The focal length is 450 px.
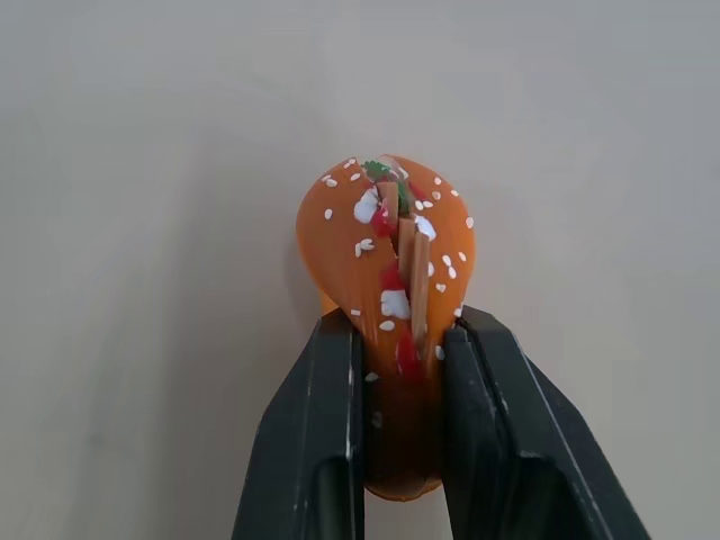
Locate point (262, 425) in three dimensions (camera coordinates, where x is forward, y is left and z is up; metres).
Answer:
(0.061, 0.013, -0.021)

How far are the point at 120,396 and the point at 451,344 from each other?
0.092 metres

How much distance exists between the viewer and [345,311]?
0.076m

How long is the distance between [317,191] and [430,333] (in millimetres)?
40

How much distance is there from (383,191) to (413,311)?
0.025 metres

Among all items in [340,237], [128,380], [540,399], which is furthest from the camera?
[128,380]

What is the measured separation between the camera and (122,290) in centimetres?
13.2

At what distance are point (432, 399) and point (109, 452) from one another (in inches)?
3.36

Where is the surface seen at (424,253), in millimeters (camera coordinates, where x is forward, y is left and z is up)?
(75, -12, 3)

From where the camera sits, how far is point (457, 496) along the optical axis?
2.58 inches

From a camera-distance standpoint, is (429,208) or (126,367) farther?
(126,367)

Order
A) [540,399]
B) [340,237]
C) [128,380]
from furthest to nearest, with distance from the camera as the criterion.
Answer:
[128,380], [340,237], [540,399]

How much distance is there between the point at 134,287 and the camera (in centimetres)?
13.3

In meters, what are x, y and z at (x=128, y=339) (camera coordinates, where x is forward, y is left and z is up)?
(0.125, 0.064, -0.019)

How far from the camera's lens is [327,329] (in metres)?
0.075

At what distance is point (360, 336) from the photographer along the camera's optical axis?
0.073 metres

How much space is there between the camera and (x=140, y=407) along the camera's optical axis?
0.114 metres

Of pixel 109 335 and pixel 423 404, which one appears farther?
pixel 109 335

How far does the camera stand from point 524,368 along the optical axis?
6.5cm

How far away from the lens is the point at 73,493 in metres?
0.103
